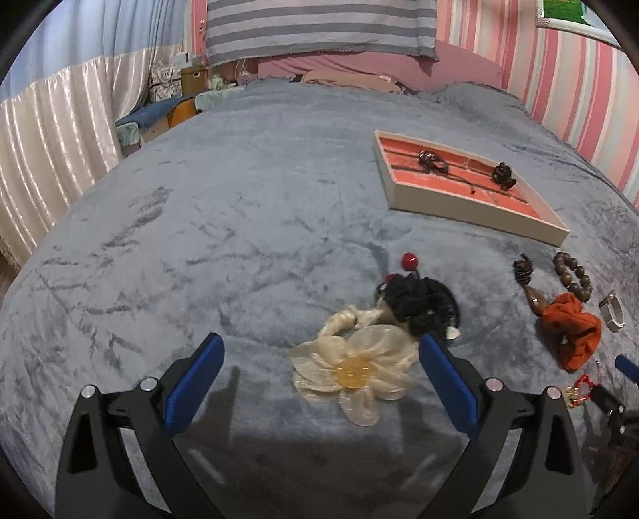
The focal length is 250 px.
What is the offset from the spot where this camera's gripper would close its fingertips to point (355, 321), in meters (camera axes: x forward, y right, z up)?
(0.033, 0.024, -0.006)

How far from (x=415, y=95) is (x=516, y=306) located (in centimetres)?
176.0

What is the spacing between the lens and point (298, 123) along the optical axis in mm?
529

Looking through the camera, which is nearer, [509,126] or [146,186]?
[146,186]

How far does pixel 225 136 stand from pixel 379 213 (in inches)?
15.45

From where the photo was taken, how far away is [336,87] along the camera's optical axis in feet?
3.826

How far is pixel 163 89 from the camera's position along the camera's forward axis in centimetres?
123.6

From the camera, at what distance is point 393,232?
247 millimetres

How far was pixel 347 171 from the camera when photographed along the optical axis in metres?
0.341

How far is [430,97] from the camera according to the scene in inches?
51.65

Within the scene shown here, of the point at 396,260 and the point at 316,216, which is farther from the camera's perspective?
the point at 316,216

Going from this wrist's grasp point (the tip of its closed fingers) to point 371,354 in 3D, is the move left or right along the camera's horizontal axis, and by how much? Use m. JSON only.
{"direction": "right", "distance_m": 0.028}

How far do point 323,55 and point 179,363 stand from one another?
1.988 meters

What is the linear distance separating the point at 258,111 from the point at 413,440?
80.0 cm

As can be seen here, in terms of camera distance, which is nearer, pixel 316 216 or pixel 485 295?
pixel 485 295

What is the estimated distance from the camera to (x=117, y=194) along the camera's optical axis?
0.292m

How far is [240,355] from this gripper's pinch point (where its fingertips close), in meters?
0.061

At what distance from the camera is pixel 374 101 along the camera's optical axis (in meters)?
0.882

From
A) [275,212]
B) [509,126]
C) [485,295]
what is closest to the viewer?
[485,295]

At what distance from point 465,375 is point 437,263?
0.526ft

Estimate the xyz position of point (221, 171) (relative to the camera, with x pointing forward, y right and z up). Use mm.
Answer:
(329, -148, 135)

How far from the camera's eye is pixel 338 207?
271 millimetres

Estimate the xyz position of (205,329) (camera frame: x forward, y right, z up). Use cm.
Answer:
(15.7, -8.2, -4.8)

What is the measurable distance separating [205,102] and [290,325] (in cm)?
193.7

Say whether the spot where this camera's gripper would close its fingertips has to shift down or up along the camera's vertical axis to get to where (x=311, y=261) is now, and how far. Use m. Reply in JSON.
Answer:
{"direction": "up", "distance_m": 0.035}

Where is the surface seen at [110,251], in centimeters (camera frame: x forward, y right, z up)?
(20.4, -24.0, 1.2)

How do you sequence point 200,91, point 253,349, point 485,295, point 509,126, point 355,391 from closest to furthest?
point 355,391 < point 253,349 < point 485,295 < point 509,126 < point 200,91
